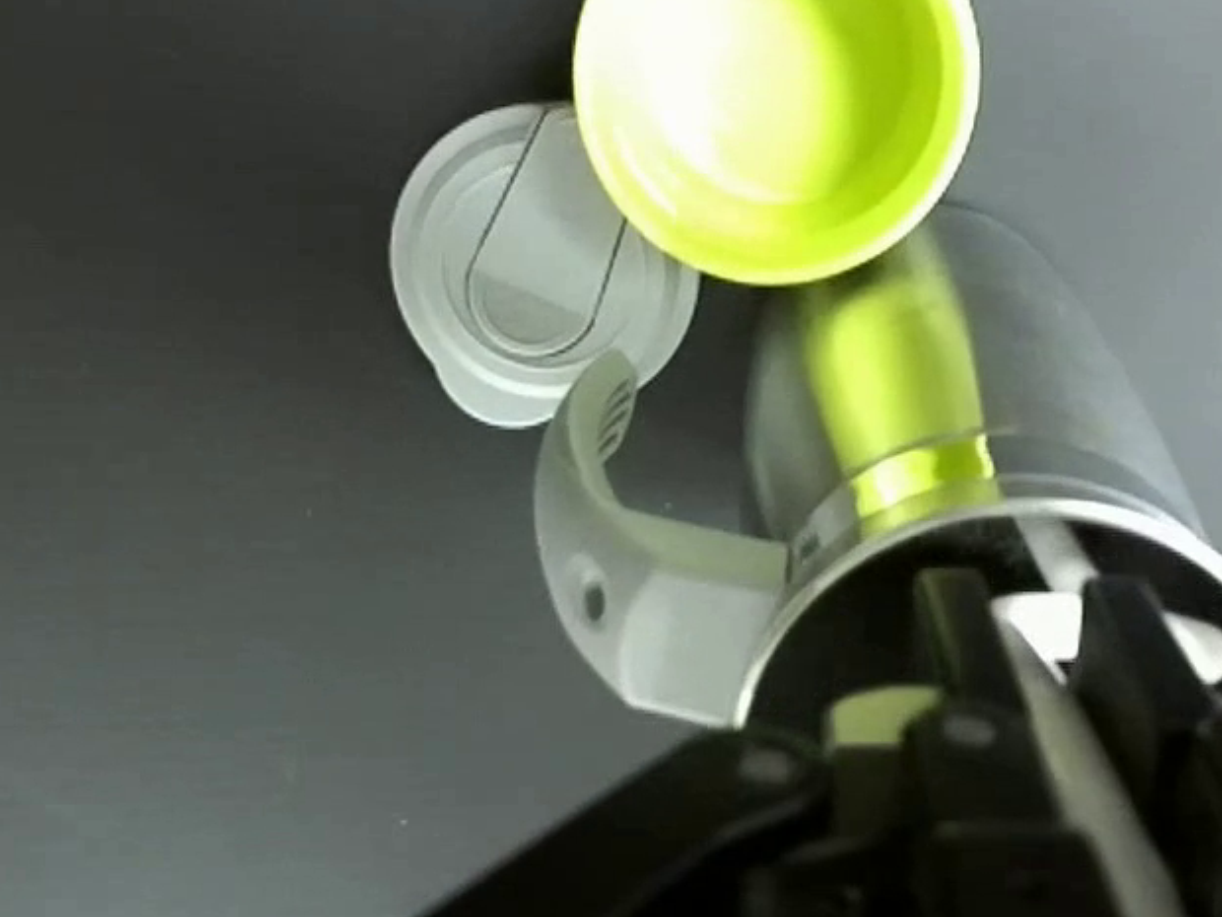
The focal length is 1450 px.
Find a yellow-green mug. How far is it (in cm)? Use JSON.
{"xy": [775, 68], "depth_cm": 38.2}
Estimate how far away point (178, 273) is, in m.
0.415
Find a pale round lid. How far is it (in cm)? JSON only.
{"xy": [539, 284], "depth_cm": 40.4}
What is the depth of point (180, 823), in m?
0.484
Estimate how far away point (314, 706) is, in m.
0.467
